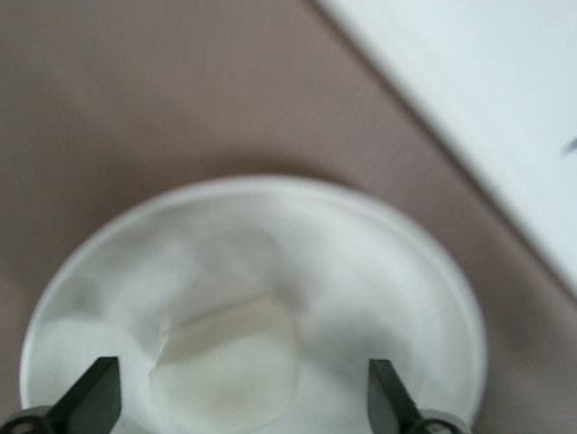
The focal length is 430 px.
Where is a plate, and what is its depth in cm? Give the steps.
Location: (357, 275)
Edge pixels: (28, 329), (483, 329)
Size in pixels = 483 - 28 = 455 px
Physical size ≈ 19.5 cm
Depth = focal length * physical size / size in pixels = 430 * 19.5 / 455 = 18.4 cm
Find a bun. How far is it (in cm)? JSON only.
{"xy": [228, 367], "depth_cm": 17.6}
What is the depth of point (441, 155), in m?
0.177
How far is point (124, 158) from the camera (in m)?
0.171
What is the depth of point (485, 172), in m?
0.179
